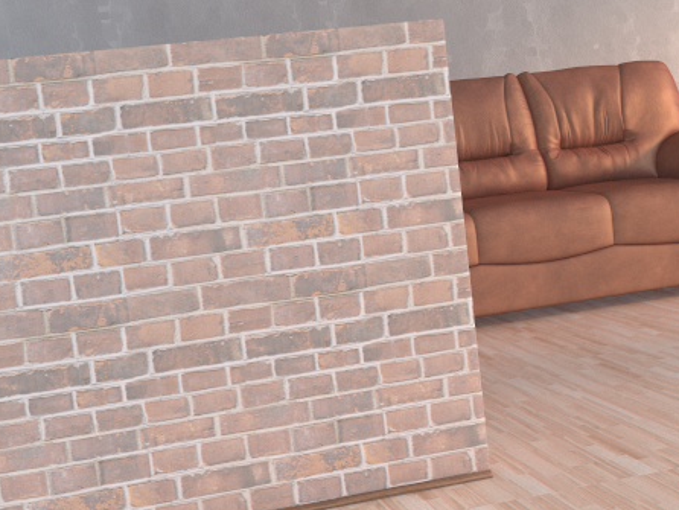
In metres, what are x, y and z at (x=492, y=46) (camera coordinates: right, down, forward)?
(0.78, -1.06, 6.86)

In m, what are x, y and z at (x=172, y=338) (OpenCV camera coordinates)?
(-0.36, 0.18, 2.92)

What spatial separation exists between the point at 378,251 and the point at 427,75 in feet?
1.34

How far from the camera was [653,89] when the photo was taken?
6.00m

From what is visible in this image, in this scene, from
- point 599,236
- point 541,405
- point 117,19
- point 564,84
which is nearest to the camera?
point 541,405

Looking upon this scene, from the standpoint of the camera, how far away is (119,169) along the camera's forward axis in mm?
2870

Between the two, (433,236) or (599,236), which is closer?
(433,236)

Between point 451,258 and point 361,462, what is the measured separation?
1.65ft

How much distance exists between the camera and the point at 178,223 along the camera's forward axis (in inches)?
114

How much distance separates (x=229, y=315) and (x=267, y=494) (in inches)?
16.0

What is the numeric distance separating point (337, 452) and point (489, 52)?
13.7ft

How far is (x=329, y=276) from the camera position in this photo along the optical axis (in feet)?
9.81

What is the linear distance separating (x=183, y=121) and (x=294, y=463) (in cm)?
79

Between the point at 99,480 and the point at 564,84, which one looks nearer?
the point at 99,480

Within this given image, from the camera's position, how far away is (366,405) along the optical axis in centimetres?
304

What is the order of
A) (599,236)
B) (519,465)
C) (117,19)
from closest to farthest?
(519,465) → (599,236) → (117,19)

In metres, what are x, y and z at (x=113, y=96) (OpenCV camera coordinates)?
(-0.47, -0.33, 2.86)

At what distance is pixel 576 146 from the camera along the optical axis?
19.5 ft

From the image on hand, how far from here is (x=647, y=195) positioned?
5240 mm

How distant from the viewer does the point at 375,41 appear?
117 inches

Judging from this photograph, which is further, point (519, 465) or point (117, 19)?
point (117, 19)

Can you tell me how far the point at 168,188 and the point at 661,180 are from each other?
3.11m

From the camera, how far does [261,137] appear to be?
293cm
